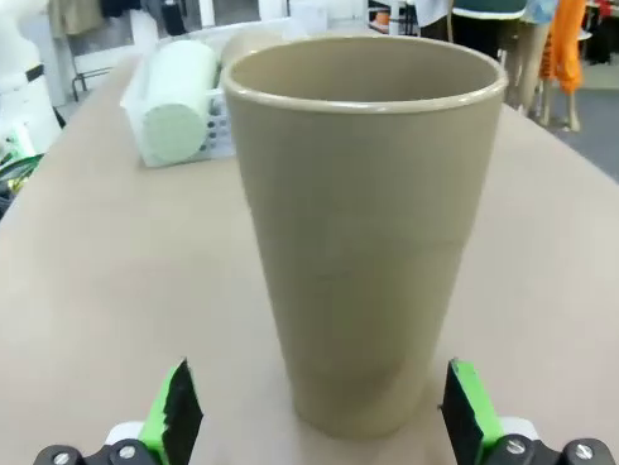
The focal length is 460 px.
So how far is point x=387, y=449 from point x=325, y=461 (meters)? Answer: 0.029 meters.
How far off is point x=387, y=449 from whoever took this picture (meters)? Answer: 0.195 meters.
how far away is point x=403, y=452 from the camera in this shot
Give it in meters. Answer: 0.192 meters.
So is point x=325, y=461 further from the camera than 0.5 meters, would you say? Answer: No.
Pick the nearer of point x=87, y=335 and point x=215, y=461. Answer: Point x=215, y=461.
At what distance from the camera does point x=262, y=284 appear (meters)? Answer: 0.294 meters.
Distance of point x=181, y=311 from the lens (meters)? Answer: 0.277 meters.
